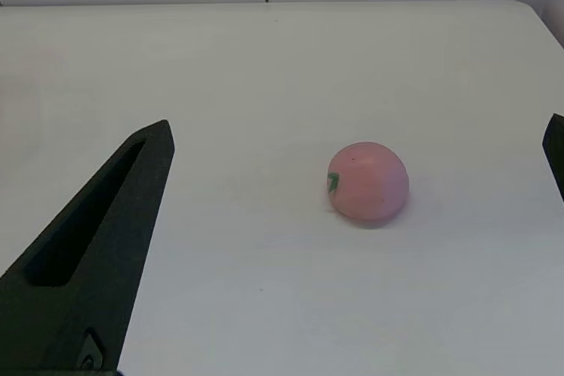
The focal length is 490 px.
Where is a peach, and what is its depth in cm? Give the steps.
Position in the image: (368, 181)
Endpoints: (368, 142), (368, 226)
Size in the image = 226 - 142 = 84 px
True size ~ 7.0 cm
Depth = focal length * true size / size in the image = 490 * 7.0 / 84 = 40.8 cm
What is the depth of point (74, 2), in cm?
73.0
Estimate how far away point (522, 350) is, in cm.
32.4
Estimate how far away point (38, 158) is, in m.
0.485
